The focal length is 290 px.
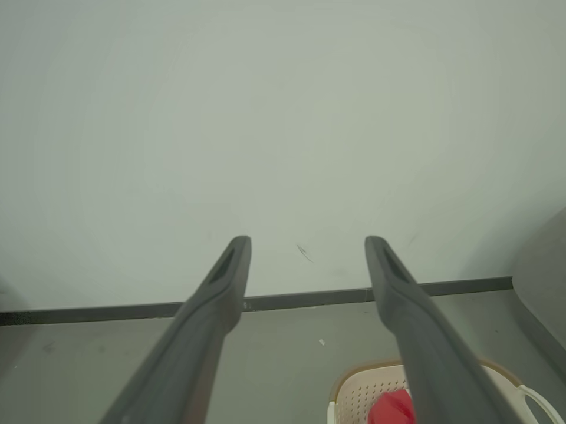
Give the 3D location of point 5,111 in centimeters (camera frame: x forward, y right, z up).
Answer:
(49.3, -45.7, 16.6)

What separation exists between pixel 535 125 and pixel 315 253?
19.95 inches

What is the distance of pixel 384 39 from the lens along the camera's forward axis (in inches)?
16.94

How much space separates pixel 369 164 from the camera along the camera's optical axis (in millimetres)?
537

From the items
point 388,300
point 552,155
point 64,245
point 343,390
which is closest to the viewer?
point 388,300

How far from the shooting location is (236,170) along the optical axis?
0.547 meters

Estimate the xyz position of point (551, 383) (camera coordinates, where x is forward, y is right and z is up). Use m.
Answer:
(0.492, 0.517, -0.335)

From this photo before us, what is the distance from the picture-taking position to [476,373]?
5.6 centimetres

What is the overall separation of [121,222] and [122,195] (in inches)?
2.52

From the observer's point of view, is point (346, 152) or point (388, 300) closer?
point (388, 300)

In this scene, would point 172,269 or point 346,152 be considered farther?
point 172,269

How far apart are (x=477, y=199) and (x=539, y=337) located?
0.296 m

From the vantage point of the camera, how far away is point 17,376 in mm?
585

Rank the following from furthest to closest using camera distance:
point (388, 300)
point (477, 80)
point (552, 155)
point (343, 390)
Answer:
point (552, 155)
point (477, 80)
point (343, 390)
point (388, 300)

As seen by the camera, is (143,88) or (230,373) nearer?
(143,88)

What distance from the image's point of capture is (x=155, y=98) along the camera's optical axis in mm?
484

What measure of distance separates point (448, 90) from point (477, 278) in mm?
496

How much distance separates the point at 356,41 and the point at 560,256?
511 millimetres

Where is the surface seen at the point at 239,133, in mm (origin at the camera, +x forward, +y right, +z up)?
(512, -76, 138)

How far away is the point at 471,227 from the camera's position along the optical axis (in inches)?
23.95

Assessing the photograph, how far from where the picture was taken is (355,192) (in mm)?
568

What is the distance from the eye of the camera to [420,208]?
58.5cm

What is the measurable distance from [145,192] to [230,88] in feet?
0.843
